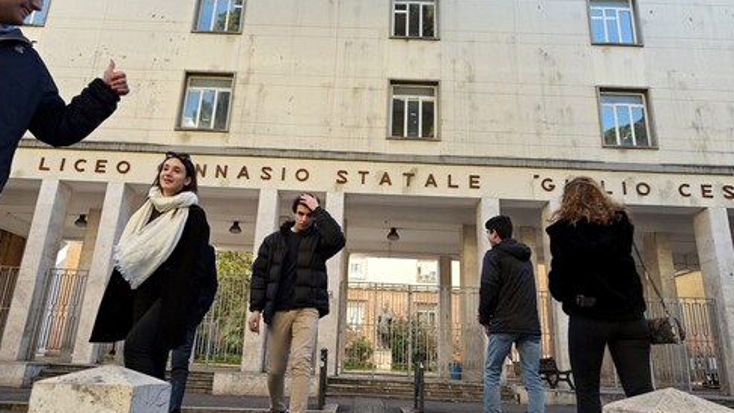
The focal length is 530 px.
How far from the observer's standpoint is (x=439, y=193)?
46.7ft

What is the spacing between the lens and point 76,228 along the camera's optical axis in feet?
59.5

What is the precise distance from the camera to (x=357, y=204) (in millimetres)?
15143

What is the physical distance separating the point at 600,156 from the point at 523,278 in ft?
35.1

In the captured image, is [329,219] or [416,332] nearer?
[329,219]

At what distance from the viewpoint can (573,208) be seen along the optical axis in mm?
4356

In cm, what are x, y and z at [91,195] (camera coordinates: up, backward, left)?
(34, -1515, 822)

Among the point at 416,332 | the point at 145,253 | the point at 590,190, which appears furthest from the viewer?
the point at 416,332

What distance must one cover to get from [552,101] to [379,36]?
522 cm

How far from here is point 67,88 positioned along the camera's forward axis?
14.4 meters

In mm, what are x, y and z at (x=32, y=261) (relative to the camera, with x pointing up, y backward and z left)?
(-1404, -12812, 8553)

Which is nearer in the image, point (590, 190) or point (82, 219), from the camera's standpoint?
point (590, 190)

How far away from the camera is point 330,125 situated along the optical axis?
14.6 m

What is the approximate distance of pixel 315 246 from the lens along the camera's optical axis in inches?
186

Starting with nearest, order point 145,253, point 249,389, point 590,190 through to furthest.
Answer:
1. point 145,253
2. point 590,190
3. point 249,389

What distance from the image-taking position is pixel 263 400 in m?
10.2

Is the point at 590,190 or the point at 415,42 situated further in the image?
the point at 415,42

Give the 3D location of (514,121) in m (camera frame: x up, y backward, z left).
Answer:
(2.31, -15.08, -3.98)

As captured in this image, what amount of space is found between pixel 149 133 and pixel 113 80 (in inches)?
487

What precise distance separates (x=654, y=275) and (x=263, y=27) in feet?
46.3

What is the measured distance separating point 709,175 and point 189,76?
1437cm

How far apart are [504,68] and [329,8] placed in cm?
541

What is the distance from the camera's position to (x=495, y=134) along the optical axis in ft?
49.0
